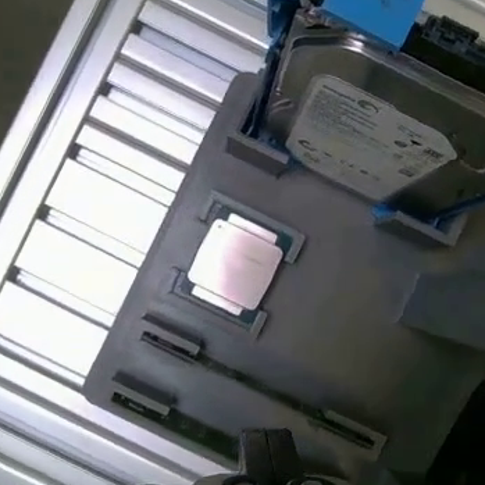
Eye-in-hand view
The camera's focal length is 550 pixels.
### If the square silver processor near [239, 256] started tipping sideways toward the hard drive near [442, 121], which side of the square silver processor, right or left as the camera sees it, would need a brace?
right

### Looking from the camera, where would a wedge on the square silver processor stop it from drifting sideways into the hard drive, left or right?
right

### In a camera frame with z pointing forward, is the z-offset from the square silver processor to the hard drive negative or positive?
negative

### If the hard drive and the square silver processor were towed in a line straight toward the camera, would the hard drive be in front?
yes

